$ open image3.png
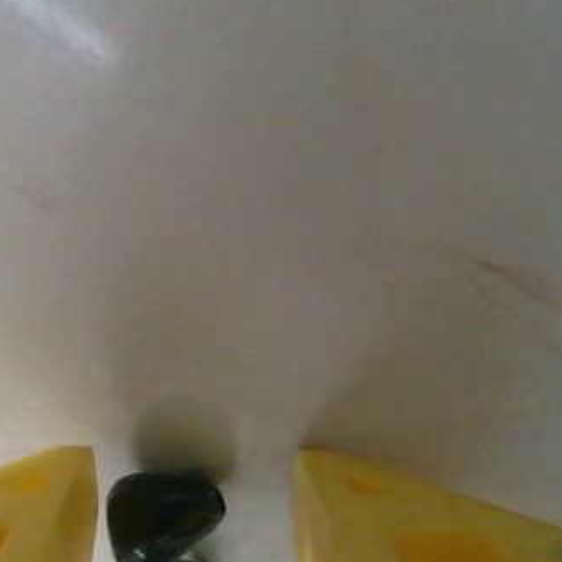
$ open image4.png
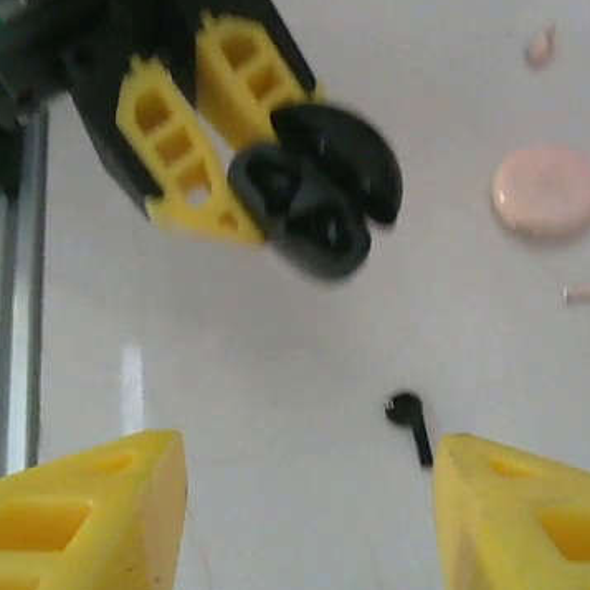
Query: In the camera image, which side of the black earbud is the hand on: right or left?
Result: left
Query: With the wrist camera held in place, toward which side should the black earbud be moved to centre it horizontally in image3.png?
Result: right
